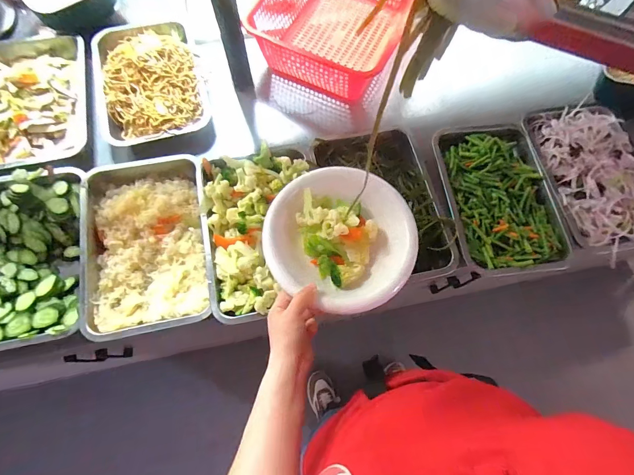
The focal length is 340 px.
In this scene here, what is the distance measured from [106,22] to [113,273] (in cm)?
55.9

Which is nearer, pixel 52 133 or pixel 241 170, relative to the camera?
pixel 241 170

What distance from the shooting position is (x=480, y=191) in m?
0.623

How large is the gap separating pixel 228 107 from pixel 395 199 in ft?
1.490

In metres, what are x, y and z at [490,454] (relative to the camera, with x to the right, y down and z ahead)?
(0.100, 0.126, 0.196)

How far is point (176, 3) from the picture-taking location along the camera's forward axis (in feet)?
2.500

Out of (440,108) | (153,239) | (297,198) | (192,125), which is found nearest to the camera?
(297,198)

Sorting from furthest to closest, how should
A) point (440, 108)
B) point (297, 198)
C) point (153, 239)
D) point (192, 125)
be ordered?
point (440, 108)
point (192, 125)
point (153, 239)
point (297, 198)

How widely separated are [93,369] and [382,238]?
2.179 feet

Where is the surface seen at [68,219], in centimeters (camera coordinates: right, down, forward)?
(-42.7, -3.2, 58.1)

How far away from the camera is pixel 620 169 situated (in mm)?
609

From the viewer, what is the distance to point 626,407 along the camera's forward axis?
123.2 cm

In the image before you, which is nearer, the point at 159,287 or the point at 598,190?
the point at 159,287

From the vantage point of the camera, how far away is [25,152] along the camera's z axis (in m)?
0.627

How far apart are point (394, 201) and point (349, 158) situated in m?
0.168

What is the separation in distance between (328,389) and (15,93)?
1115 millimetres

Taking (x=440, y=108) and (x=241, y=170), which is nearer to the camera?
(x=241, y=170)

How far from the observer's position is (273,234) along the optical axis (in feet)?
1.562

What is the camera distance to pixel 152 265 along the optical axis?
0.577 m

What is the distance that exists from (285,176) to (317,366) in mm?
796

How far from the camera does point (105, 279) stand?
21.63 inches

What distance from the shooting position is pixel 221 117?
2.433ft

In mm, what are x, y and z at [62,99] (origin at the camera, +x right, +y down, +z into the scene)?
(-488, -266, 651)
